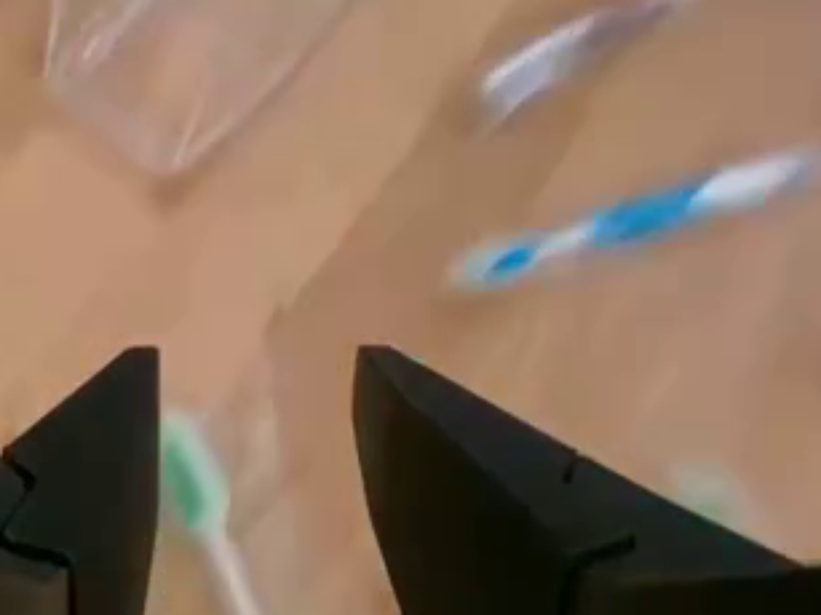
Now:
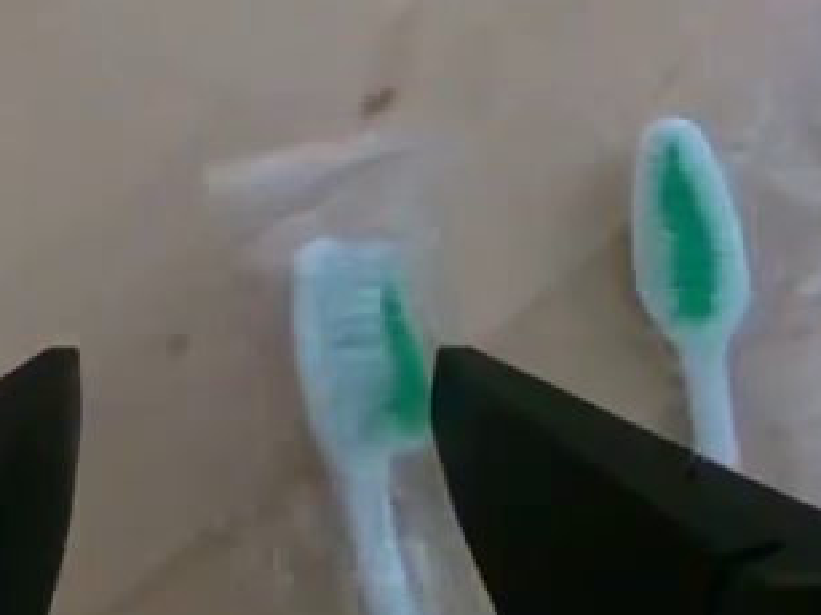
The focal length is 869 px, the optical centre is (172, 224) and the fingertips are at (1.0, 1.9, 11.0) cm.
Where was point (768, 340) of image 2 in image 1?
[246, 519]
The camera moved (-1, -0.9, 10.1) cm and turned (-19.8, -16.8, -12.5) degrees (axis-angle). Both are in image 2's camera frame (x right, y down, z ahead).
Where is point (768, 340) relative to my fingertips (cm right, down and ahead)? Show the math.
Same point in image 1: (246, 519)
Lens distortion: small
Without the rotation = (246, 519) rotated by (19.8, 16.8, 12.5) degrees = (470, 253)
Shift in x = 470 - 768 = -298 px
Pixels from centre = 470 - 172 = 298 px
Depth = (focal length × move right - pixels from centre × move ahead) / shift = (869 × (-1) - 298 × 10.1) / (-298) = (-869 - 3009.8) / (-298) = -3878.8 / (-298) = 13.0 cm
Right of the camera = (x - centre x) × depth / focal length = (768 - 172) × 13.0 / 869 = 8.9 cm
Down from the camera = (y - centre y) × depth / focal length = (340 - 224) × 13.0 / 869 = 1.7 cm
From the fingertips = (right, down, depth) - fingertips = (8.9, 1.7, 13.0) - (1.0, 1.9, 11.0) = (7.9, -0.2, 2.0) cm
Between the fingers? no
